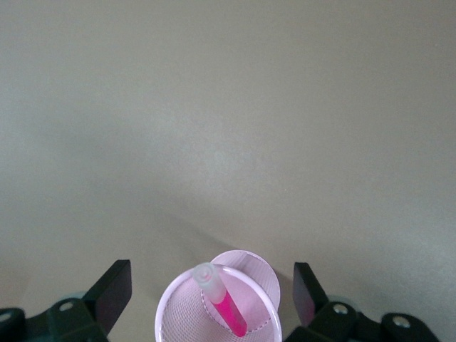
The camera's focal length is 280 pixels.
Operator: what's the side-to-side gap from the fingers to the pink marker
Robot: 5 mm left
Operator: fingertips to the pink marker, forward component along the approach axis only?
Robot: 15 mm
